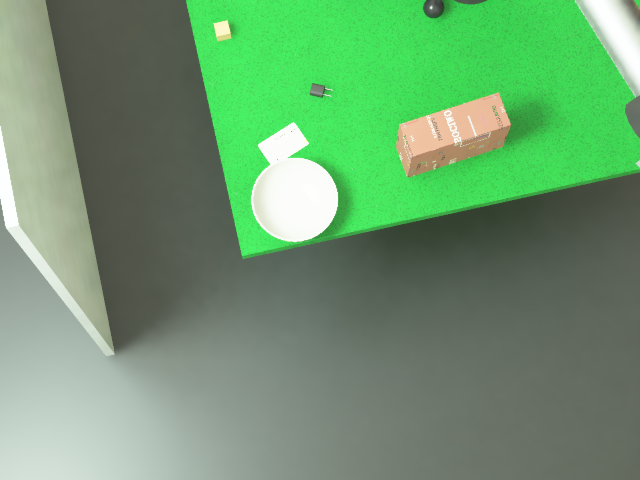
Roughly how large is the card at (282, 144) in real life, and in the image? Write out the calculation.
Real size ≈ 8.3 cm
Edges: (265, 155), (301, 133)
Size in pixels = √((301 − 265)² + (155 − 133)²) = 42 px
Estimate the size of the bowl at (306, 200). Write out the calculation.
Real size ≈ 16.5 cm
Edges: (251, 200), (337, 200)
Size in pixels = 337 − 251 = 86 px
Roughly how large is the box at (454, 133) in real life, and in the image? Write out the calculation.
Real size ≈ 22.3 cm
Edges: (398, 152), (507, 117)
Size in pixels = √((507 − 398)² + (152 − 117)²) = 114 px
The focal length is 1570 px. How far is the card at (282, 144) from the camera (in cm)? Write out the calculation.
Distance from the camera = focal length × real size / size in pixels = 1570 × 8.3 / 42 = 310.3 cm
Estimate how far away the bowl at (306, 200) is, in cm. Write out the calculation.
Distance from the camera = focal length × real size / size in pixels = 1570 × 16.5 / 86 = 301.2 cm
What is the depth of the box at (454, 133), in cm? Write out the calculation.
Distance from the camera = focal length × real size / size in pixels = 1570 × 22.3 / 114 = 307.1 cm
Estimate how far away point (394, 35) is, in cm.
313.0
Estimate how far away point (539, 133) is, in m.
3.081
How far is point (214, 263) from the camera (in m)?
3.676
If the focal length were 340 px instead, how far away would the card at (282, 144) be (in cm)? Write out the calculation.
Distance from the camera = focal length × real size / size in pixels = 340 × 8.3 / 42 = 67.2 cm
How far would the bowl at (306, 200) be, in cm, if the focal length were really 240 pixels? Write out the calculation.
Distance from the camera = focal length × real size / size in pixels = 240 × 16.5 / 86 = 46.0 cm
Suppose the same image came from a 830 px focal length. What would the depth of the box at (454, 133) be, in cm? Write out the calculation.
Distance from the camera = focal length × real size / size in pixels = 830 × 22.3 / 114 = 162.4 cm
